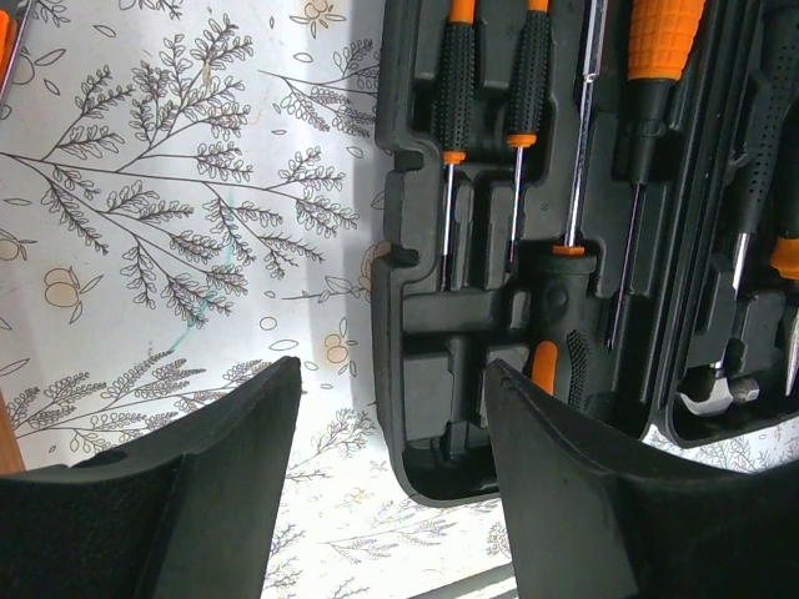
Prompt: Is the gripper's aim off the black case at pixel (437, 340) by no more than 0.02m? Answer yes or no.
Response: No.

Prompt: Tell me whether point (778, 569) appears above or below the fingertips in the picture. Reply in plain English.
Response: In the picture, point (778, 569) is below the fingertips.

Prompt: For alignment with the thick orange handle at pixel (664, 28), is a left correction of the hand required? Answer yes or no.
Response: No.

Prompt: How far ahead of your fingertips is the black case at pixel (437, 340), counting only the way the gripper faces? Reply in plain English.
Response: That'd be 0.038m.

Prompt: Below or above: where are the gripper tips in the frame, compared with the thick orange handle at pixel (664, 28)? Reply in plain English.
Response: The gripper tips appear below the thick orange handle at pixel (664, 28) in the frame.

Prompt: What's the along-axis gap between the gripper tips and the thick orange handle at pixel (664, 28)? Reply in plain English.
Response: About 0.122m.

